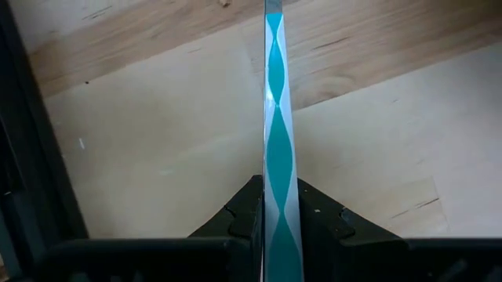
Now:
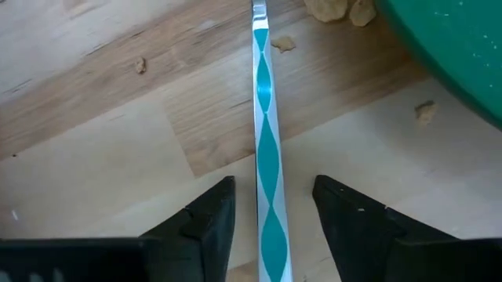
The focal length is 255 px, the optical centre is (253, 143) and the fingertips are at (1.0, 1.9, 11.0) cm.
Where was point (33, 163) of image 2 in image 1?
[104, 92]
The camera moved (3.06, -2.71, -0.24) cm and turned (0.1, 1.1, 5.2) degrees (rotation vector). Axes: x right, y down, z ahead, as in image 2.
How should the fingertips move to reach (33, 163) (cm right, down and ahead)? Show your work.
Match in image 1: (104, 92)
Lens distortion: small
With the camera's turn undone = (104, 92) rotated by (-0.1, -1.1, -5.2) degrees = (93, 106)
Disparity in x = 93 - 33 = 60 px
Pixels from centre = 93 - 253 = -160 px
Depth = (focal length × move right - pixels from centre × move ahead) / disparity = (255 × 3.06 - (-160) × (-0.24)) / 60 = (780.3 - 38.4) / 60 = 741.9 / 60 = 12.4 cm
Right of the camera ≈ -10.9 cm
Down from the camera ≈ 1.0 cm
From the fingertips = (right, down, depth) - fingertips = (-10.9, 1.0, 12.4) - (1.0, 1.9, 11.0) = (-11.9, -0.9, 1.4) cm
Between the fingers? no
